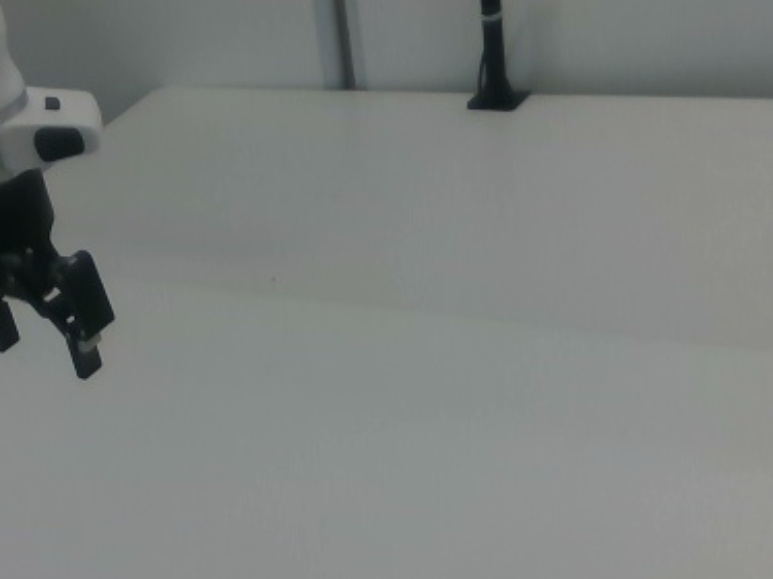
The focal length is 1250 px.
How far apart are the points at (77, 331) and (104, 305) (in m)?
0.03
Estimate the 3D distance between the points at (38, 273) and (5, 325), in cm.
10.9
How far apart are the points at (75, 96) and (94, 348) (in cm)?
18.4
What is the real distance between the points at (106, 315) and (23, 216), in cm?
9.3
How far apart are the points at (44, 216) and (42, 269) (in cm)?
3.8
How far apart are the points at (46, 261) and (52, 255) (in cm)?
0.9
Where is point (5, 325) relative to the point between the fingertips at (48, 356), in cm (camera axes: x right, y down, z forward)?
-3.7, -2.4, 1.6
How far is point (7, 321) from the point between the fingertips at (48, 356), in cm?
4.8
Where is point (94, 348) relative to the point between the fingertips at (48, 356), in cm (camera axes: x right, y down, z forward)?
4.0, -0.6, -4.5
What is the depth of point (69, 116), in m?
0.84
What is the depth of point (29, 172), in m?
0.88
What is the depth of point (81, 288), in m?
0.89
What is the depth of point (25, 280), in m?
0.91
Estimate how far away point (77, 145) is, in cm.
84.9
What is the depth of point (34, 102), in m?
0.85
